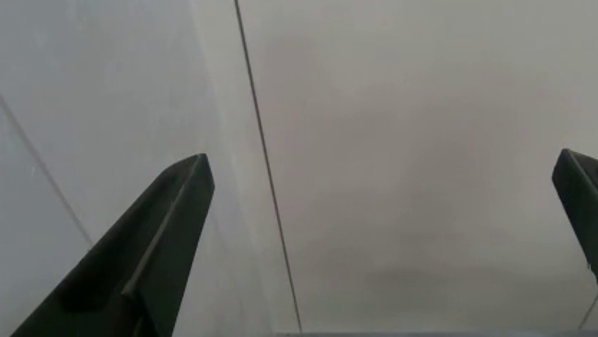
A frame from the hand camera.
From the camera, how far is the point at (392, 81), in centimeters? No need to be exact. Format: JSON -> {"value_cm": 37}
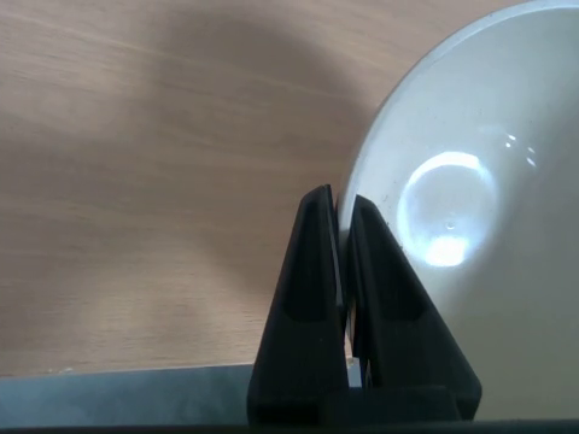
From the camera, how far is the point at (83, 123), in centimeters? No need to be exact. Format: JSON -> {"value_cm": 17}
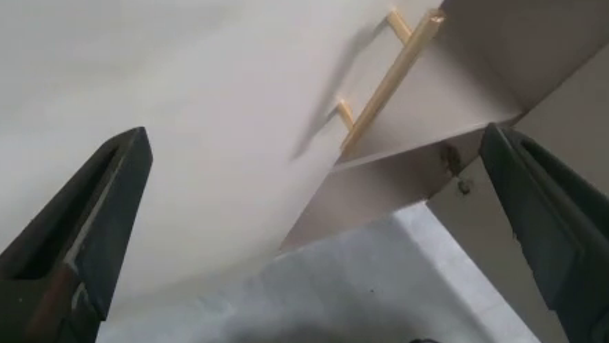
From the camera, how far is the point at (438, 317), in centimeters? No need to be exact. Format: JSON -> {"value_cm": 92}
